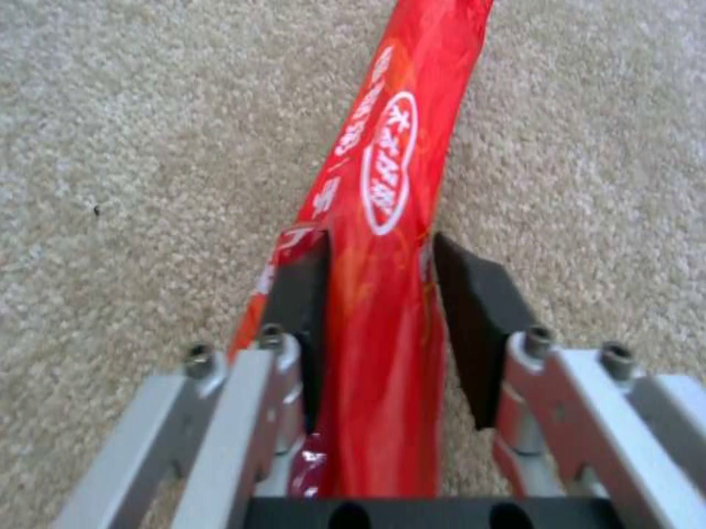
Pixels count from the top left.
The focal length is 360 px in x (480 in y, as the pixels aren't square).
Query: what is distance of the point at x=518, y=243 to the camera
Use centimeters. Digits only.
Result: 15.8
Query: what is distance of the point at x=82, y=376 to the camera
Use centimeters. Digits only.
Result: 12.1
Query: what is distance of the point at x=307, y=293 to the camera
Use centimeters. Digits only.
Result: 9.5
